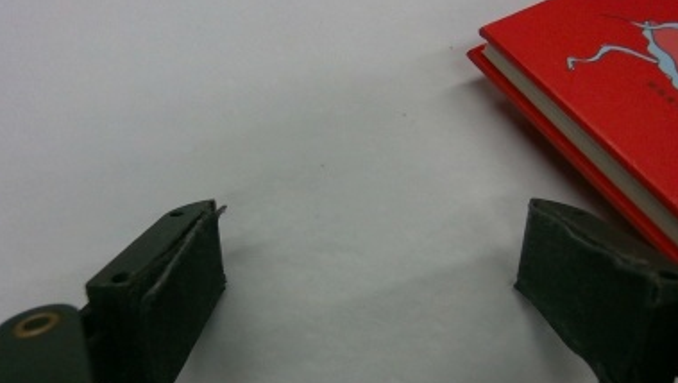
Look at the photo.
pixel (551, 287) depth value	8 centimetres.
distance pixel (188, 224) to pixel (551, 287)	7 centimetres.
further back: pixel (614, 95) or pixel (188, 224)	Pixel (614, 95).
pixel (242, 156) depth estimate	12 centimetres.
spatial distance pixel (446, 319) to pixel (487, 212)	3 centimetres.
pixel (487, 212) z distance from camera	11 centimetres.
depth of pixel (446, 319)	10 centimetres.
